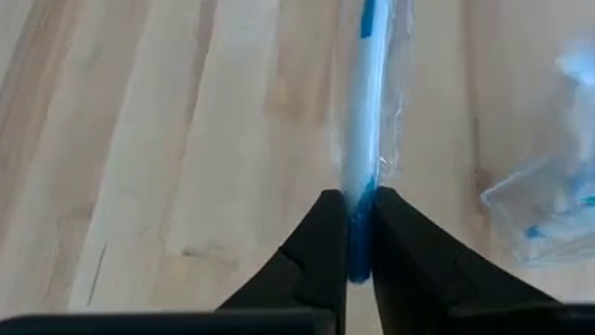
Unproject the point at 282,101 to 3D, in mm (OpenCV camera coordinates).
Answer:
(-10, -44, 312)

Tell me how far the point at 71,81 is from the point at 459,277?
302 millimetres

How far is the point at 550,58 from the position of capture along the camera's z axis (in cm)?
33.5

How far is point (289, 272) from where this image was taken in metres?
0.069

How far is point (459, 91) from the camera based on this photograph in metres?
0.322

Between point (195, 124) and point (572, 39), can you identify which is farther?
point (572, 39)

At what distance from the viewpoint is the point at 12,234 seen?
10.90 inches

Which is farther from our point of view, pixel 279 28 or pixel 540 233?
pixel 279 28

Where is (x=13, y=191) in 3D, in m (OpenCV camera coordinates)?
(-0.166, 0.014, 0.284)

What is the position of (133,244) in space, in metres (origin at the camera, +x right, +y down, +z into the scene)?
(-0.094, 0.044, 0.279)

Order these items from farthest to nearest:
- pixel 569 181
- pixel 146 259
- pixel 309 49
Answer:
pixel 309 49, pixel 146 259, pixel 569 181

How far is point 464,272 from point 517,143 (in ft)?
0.907

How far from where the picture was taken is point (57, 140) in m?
0.295

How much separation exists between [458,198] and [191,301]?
0.174 metres

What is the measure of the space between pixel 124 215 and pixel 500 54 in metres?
0.279

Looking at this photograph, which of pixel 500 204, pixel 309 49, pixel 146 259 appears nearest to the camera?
pixel 146 259

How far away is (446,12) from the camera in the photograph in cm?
34.2

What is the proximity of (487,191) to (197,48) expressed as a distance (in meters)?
0.216

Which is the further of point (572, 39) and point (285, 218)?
point (572, 39)

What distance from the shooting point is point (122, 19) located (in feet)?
1.061

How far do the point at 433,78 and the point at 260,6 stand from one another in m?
0.134

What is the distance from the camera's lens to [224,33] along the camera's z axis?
32.5 centimetres

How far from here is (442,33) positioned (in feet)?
1.102
